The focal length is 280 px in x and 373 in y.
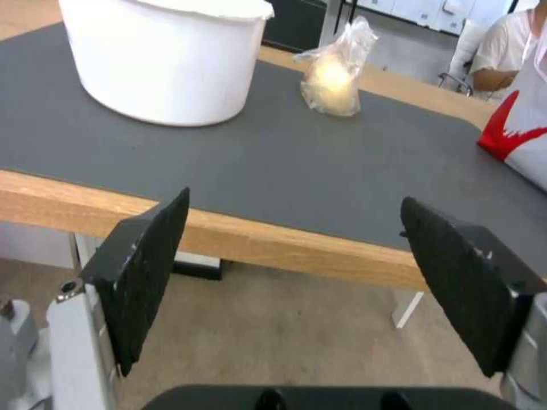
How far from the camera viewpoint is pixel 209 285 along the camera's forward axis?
1.125 metres

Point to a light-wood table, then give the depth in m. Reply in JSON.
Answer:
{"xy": [273, 242], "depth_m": 0.224}

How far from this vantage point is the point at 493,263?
0.080 m

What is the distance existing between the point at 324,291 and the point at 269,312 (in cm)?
28.4

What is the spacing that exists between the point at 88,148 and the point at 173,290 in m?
0.922

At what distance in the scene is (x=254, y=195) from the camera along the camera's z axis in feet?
0.812

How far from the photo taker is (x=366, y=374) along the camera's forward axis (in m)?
1.032

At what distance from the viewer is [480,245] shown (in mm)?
86

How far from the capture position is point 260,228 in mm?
224

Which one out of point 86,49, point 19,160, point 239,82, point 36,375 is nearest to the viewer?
point 36,375

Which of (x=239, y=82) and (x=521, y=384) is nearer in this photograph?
(x=521, y=384)

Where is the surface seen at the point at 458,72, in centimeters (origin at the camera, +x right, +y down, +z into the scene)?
(140.4, -75.8, 207.5)

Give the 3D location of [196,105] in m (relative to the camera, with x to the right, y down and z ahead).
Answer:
(-0.078, -0.077, 0.282)

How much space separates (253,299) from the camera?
112.5cm

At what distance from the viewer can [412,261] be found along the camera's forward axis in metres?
0.244

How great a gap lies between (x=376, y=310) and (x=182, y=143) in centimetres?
118.4

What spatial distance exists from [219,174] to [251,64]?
0.376ft

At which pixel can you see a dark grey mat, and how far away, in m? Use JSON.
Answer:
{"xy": [256, 165], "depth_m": 0.279}

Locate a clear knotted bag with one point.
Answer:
(333, 80)

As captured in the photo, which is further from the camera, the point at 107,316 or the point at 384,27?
the point at 384,27
